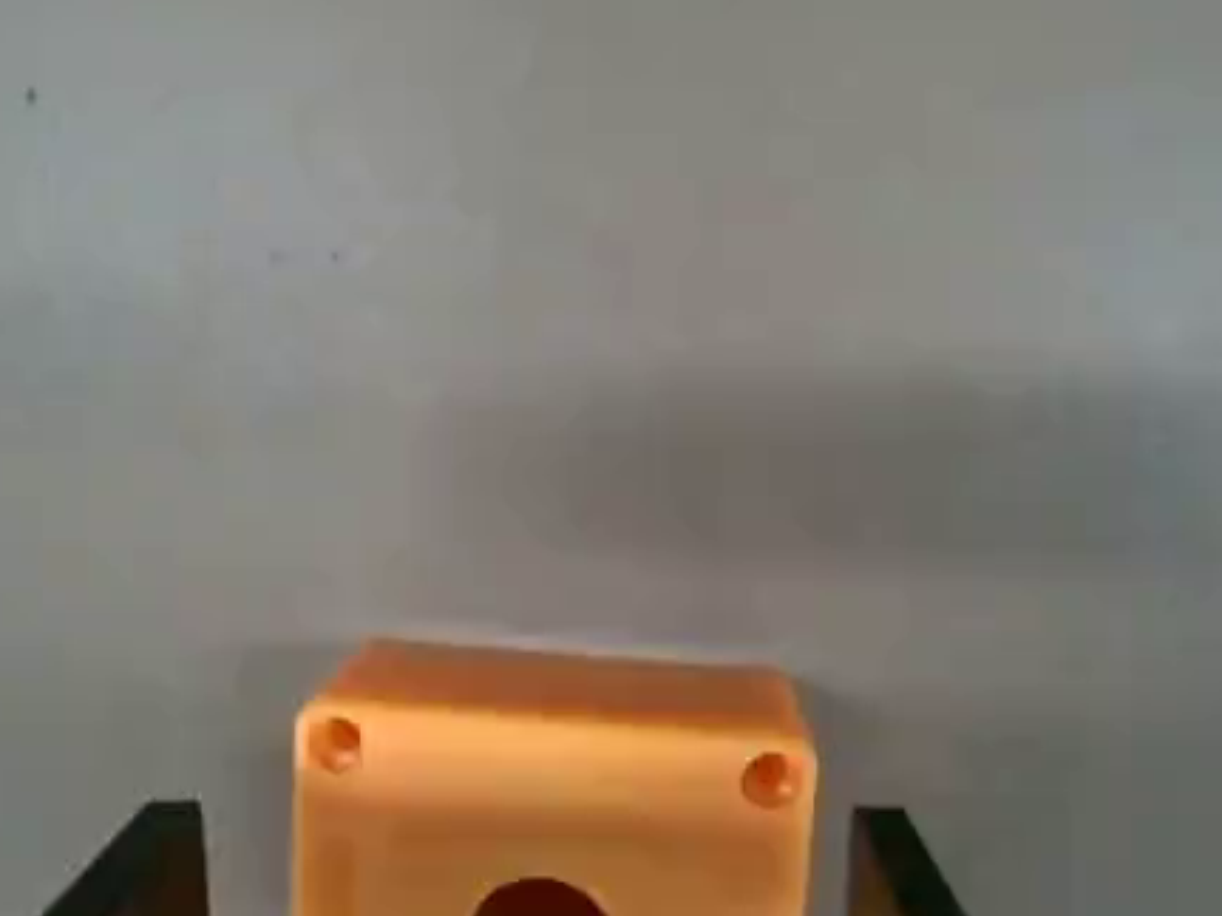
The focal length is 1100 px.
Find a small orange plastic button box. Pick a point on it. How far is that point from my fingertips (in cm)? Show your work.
Where the fingertips would meet: pixel (533, 823), depth ≈ 15.6 cm
Small orange plastic button box: pixel (551, 855), depth ≈ 16.0 cm
Ahead = object depth − fingertip depth = 16.0 − 15.6 = 0.4 cm
Right of the fingertips ≈ 0.2 cm
Down from the fingertips ≈ 0.6 cm
Total distance = √(ahead² + right² + down²) = √(0.4² + 0.2² + 0.6²) = 0.7 cm
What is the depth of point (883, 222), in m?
0.179
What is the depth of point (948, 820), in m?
0.191
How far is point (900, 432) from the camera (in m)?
0.183
